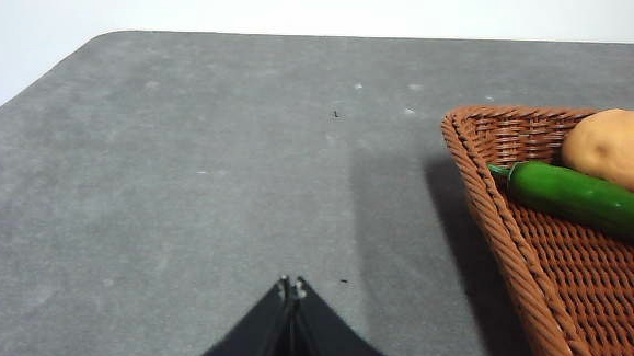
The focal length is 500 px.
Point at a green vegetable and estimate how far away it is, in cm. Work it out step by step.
Position in the image: (562, 192)
Edge pixels: (556, 215), (571, 170)
Apparent span = sqrt((571 - 556)**2 + (215 - 170)**2) = 47 px
Real span ~ 3.0 cm
Distance = focal length * real span / apparent span = 500 * 3.0 / 47 = 31.9 cm
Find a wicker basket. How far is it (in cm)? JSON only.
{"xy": [569, 274], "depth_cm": 28.5}
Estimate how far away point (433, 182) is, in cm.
40.3
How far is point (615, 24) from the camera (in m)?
0.736
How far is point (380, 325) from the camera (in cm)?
27.5
